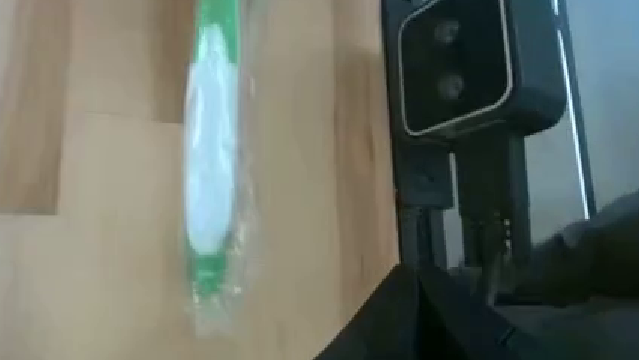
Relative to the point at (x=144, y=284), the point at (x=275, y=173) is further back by 1 in.
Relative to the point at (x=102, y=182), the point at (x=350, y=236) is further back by 1 in.
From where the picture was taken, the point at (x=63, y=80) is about 5 in away.
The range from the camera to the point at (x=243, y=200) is 6 in.
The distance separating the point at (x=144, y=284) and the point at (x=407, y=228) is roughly 3 in.
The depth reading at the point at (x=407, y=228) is 7 in.
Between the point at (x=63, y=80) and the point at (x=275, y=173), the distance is 2 in.
